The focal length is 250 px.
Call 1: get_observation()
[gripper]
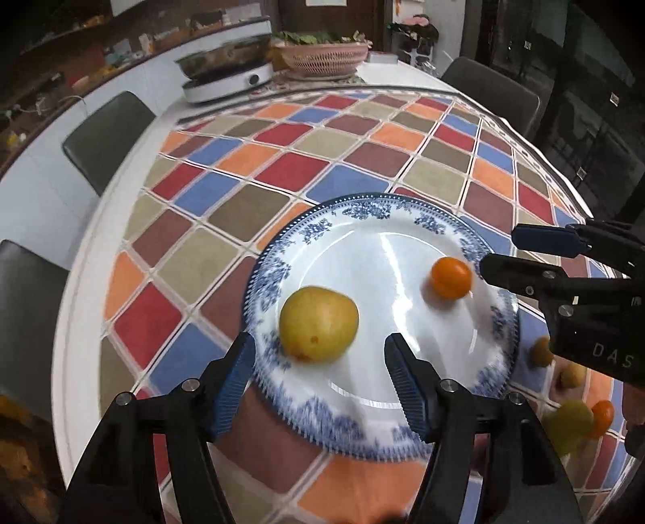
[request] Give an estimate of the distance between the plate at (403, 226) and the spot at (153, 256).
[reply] about 0.255 metres
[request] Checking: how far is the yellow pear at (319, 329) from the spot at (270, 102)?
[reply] about 0.485 metres
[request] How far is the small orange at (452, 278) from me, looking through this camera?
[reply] about 0.160 metres
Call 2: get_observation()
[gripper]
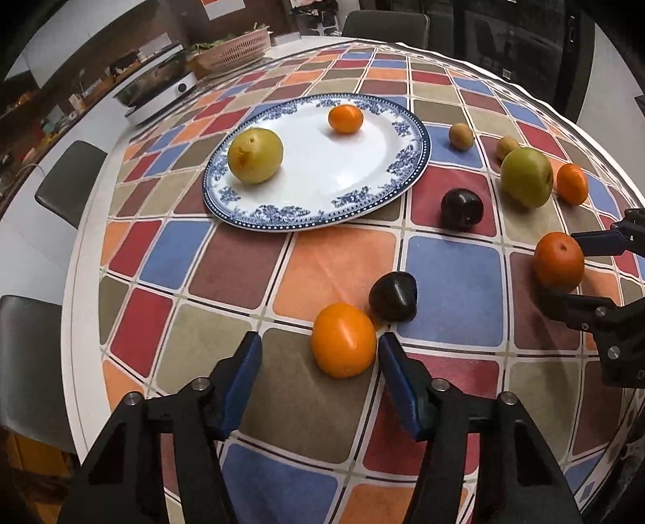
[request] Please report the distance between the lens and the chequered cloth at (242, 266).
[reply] about 0.171 metres
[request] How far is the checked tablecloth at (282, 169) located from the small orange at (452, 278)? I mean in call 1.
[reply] about 0.222 metres
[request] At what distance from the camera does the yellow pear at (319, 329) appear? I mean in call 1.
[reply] about 0.130 metres
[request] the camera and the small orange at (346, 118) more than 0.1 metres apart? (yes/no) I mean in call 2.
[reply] yes
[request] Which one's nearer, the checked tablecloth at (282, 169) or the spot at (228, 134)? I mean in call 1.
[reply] the checked tablecloth at (282, 169)
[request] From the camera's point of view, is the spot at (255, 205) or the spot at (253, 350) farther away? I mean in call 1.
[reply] the spot at (255, 205)
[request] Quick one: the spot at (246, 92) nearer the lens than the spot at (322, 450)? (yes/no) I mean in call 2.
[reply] no
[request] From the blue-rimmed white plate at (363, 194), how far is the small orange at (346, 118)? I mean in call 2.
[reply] about 0.098 metres
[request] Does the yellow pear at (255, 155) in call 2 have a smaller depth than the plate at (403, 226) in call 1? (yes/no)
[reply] yes
